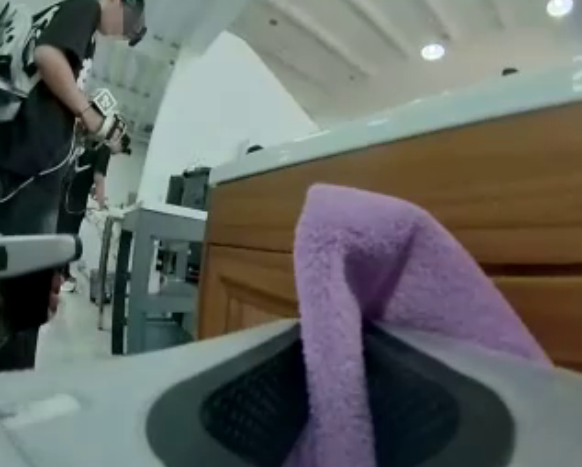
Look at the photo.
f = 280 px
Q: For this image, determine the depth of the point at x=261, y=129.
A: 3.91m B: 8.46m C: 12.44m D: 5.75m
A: A
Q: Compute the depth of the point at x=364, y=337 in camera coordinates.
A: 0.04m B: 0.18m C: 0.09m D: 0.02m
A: C
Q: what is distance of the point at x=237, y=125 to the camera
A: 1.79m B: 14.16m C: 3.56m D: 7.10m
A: C
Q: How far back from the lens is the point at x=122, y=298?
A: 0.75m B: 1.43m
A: B
